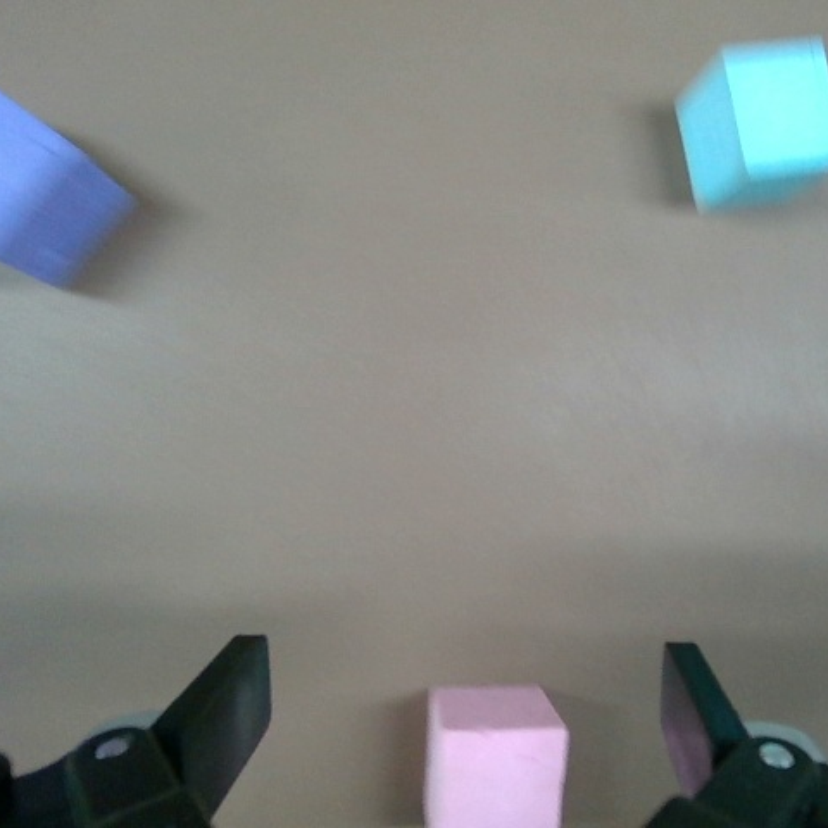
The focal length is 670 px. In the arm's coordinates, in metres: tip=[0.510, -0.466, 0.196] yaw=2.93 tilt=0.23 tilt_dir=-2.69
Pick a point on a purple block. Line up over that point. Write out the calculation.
Purple block: pixel (33, 202)
Going straight down, the gripper lands at: (423, 556)
Gap right in the image ~ -0.167 m
Gap up in the image ~ 0.167 m
Image right, in the arm's axes = (cos(yaw), sin(yaw)) = (cos(2.93), sin(2.93)) = (-0.978, 0.210)
Image up, in the arm's axes = (-sin(yaw), cos(yaw)) = (-0.210, -0.978)
Move = gap right * image right + gap up * image up = -0.167 * (-0.978, 0.210) + 0.167 * (-0.210, -0.978) = (0.128, -0.198) m
New position = tip + move = (0.510, -0.466) + (0.128, -0.198) = (0.638, -0.664) m
Length of the move = sqrt(0.128**2 + (-0.198)**2) = 0.236 m
Already lined up (within 0.02 m)? 0.236 >= 0.02, so no
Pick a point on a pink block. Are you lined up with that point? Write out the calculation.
Pink block: pixel (497, 740)
Going straight down, the gripper lands at: (423, 556)
Gap right in the image ~ 0.028 m
Gap up in the image ~ -0.075 m
Image right, in the arm's axes = (cos(yaw), sin(yaw)) = (cos(2.93), sin(2.93)) = (-0.978, 0.210)
Image up, in the arm's axes = (-sin(yaw), cos(yaw)) = (-0.210, -0.978)
Move = gap right * image right + gap up * image up = 0.028 * (-0.978, 0.210) + (-0.075) * (-0.210, -0.978) = (-0.012, 0.079) m
New position = tip + move = (0.510, -0.466) + (-0.012, 0.079) = (0.498, -0.387) m
Length of the move = sqrt((-0.012)**2 + 0.079**2) = 0.080 m
Lined up (within 0.02 m)? 0.080 >= 0.02, so no
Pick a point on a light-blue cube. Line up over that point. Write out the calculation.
Light-blue cube: pixel (758, 119)
Going straight down, the gripper lands at: (423, 556)
Gap right in the image ~ 0.166 m
Gap up in the image ~ 0.219 m
Image right, in the arm's axes = (cos(yaw), sin(yaw)) = (cos(2.93), sin(2.93)) = (-0.978, 0.210)
Image up, in the arm's axes = (-sin(yaw), cos(yaw)) = (-0.210, -0.978)
Move = gap right * image right + gap up * image up = 0.166 * (-0.978, 0.210) + 0.219 * (-0.210, -0.978) = (-0.208, -0.179) m
New position = tip + move = (0.510, -0.466) + (-0.208, -0.179) = (0.302, -0.645) m
Length of the move = sqrt((-0.208)**2 + (-0.179)**2) = 0.274 m
Already lined up (within 0.02 m)? 0.274 >= 0.02, so no
